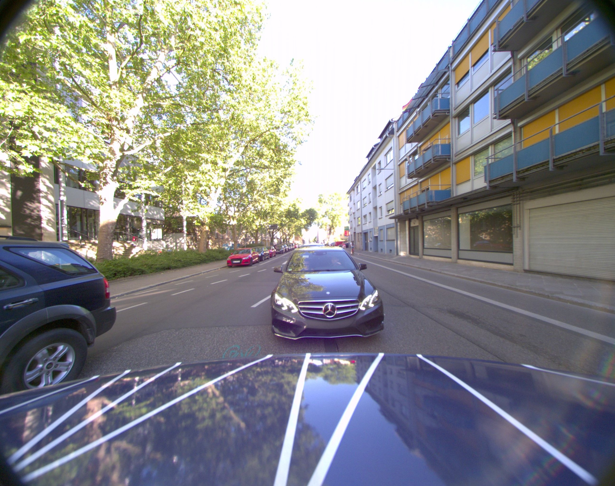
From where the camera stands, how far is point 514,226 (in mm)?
8999

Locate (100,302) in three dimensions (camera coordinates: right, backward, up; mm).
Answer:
(-2803, -2906, -768)

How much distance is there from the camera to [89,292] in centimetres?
277

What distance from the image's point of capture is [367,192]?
106 feet

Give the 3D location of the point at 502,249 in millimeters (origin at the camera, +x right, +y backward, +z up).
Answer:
(15035, -16754, -296)

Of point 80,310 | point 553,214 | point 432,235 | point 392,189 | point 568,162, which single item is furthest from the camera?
point 392,189

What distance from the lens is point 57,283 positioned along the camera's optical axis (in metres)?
2.54

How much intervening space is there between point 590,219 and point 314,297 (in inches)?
374

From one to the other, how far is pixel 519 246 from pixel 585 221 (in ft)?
7.30

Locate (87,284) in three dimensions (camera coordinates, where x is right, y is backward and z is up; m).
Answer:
(-2.88, -2.81, -0.51)

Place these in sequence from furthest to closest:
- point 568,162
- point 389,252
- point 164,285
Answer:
point 389,252, point 164,285, point 568,162

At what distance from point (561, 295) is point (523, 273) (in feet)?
10.9

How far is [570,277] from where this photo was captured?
734 centimetres

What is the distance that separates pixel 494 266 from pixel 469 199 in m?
3.44

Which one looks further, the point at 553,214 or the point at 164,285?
the point at 164,285

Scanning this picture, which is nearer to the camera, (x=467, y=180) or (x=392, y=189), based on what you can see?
(x=467, y=180)

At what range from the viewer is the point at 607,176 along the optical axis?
6.26 metres

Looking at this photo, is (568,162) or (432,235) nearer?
(568,162)

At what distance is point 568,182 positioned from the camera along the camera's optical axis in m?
7.21

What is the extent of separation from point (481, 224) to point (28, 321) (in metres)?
21.9

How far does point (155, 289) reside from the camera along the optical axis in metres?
9.26

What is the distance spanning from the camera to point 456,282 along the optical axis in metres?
8.80

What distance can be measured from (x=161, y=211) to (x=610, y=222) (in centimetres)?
3935
